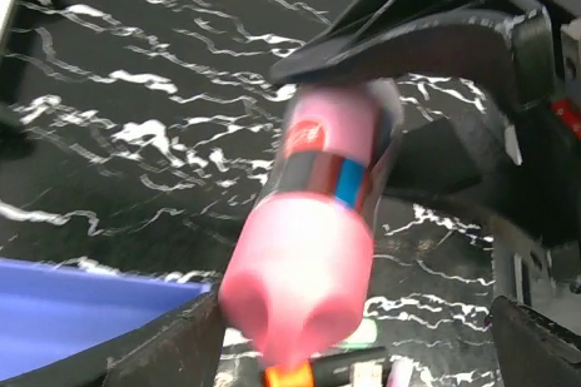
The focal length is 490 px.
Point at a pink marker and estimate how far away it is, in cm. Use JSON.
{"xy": [294, 286], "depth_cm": 12.9}
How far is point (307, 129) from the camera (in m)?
0.172
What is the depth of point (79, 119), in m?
0.398
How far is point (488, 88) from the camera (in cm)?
13.4
